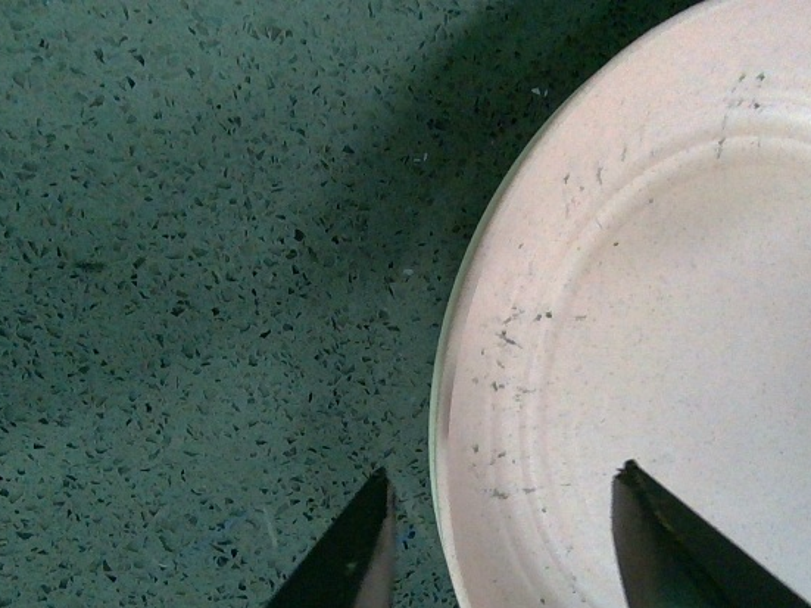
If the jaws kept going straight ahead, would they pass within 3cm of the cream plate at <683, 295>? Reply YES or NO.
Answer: NO
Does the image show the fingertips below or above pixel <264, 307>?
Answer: below
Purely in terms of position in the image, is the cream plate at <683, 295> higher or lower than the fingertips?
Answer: higher
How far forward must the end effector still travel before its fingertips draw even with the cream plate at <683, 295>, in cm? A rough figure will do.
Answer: 8cm
